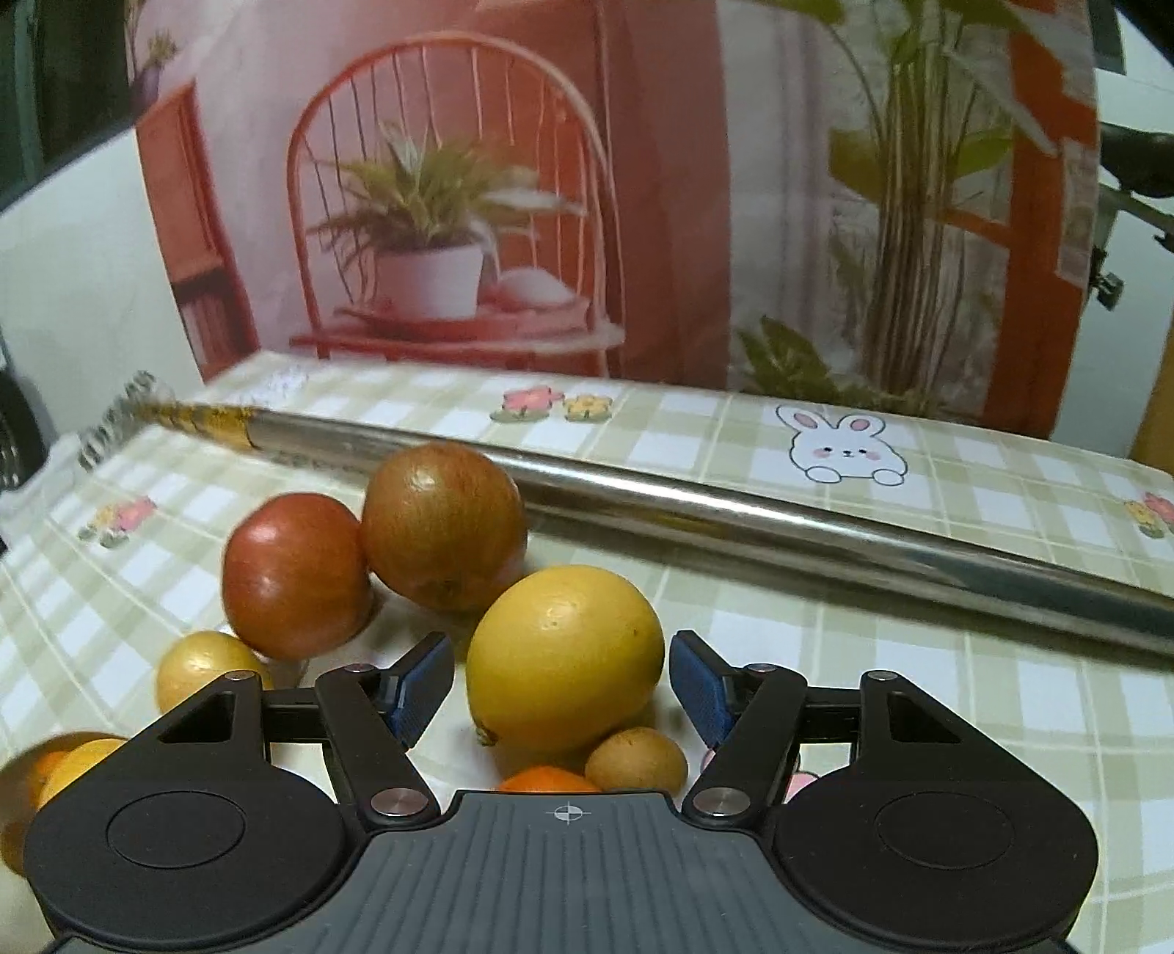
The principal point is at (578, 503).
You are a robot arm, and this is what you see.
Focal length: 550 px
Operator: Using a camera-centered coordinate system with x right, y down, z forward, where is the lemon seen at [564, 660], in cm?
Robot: 0.1, 3.9, 14.2
